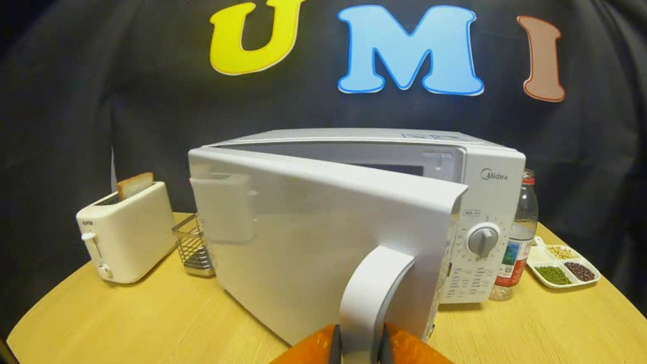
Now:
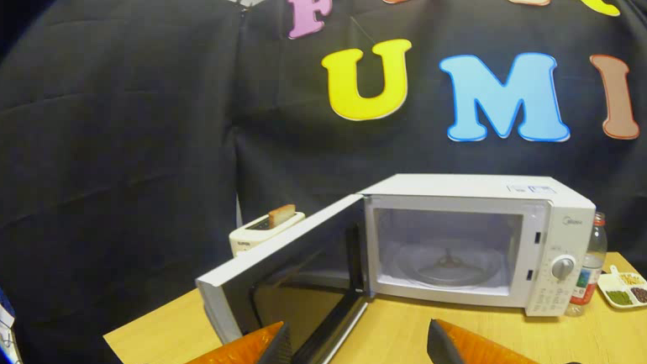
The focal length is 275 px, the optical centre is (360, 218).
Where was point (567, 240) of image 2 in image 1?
[487, 201]
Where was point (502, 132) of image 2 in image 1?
[403, 83]
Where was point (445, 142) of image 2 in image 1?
[335, 95]
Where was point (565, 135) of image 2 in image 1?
[477, 90]
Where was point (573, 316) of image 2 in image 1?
[499, 301]
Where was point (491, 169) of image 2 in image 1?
[387, 123]
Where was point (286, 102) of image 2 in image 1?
[167, 63]
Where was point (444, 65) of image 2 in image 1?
[343, 14]
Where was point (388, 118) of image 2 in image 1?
[271, 72]
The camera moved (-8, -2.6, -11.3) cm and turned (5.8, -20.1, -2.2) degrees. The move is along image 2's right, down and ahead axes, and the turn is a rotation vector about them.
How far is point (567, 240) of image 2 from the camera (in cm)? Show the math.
Match in image 1: (487, 201)
Lens distortion: too large to triangulate
Estimated depth ≈ 32.9 cm
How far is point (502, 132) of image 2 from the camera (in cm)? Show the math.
Match in image 1: (403, 83)
Lens distortion: too large to triangulate
Estimated depth ≈ 65.4 cm
